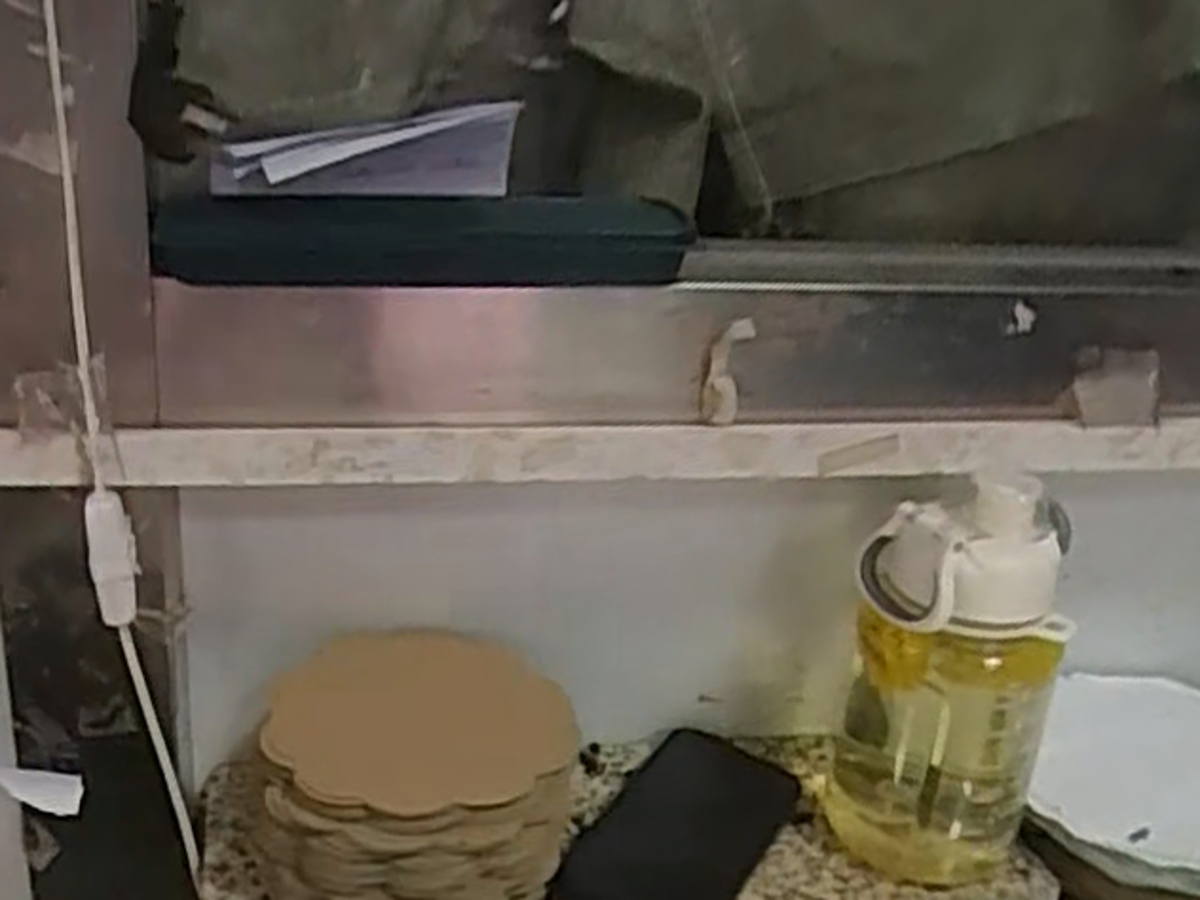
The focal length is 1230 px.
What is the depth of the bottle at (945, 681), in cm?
58.0
